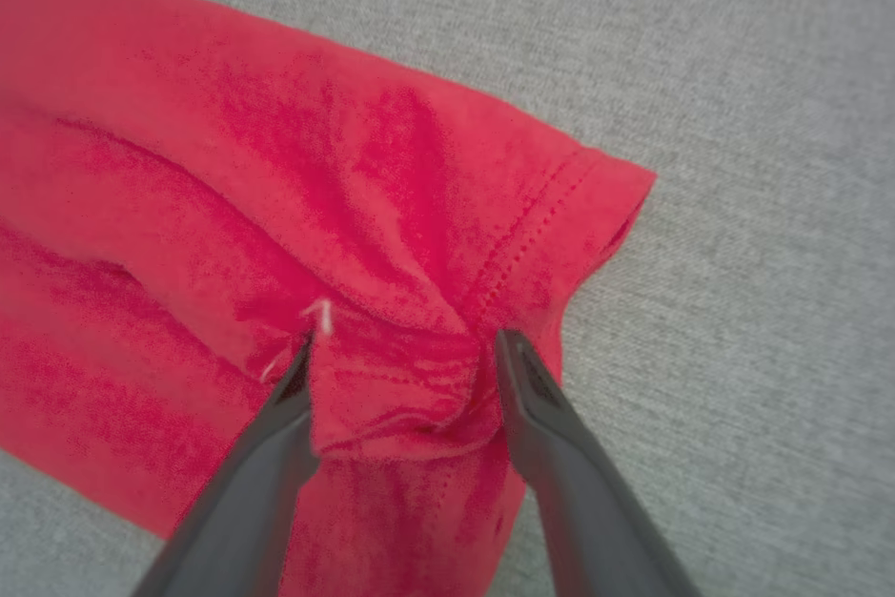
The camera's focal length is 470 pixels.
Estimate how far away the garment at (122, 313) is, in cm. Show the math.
Real size ~ 13.9 cm
Opposite edges: (56, 477), (244, 14)
Size in pixels = sqrt((244 - 56)**2 + (477 - 14)**2) = 500 px
Distance = focal length * real size / size in pixels = 470 * 13.9 / 500 = 13.1 cm
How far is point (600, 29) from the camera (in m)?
0.13
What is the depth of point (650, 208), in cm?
11.5
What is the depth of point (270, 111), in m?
0.12
